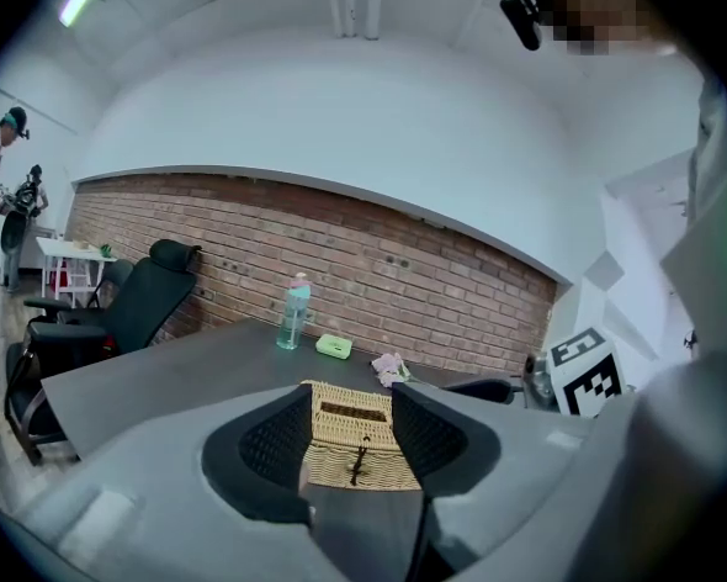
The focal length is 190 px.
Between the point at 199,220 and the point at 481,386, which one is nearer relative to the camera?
the point at 481,386

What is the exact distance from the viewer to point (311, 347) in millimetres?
719

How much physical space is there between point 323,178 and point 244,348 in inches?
28.39

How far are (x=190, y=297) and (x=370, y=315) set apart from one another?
100.5 centimetres

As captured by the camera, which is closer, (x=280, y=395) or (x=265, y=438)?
(x=265, y=438)

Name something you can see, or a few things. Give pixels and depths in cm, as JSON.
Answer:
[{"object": "small dark toggle", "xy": [359, 460], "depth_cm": 17.7}]

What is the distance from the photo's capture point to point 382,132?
71.8 centimetres

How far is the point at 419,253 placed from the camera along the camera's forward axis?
87.2cm

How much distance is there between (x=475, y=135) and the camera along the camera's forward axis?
73.5 centimetres

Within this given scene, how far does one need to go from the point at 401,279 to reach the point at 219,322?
3.142 feet

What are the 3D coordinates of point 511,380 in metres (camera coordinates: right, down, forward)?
(0.175, 0.105, 0.173)

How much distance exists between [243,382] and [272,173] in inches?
33.42

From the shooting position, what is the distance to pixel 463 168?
73.6 centimetres

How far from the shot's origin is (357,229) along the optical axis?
2.807 ft

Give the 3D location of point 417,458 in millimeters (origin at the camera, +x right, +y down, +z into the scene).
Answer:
(30, 93, 81)

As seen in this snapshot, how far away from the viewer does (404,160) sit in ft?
2.38

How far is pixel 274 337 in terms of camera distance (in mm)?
690
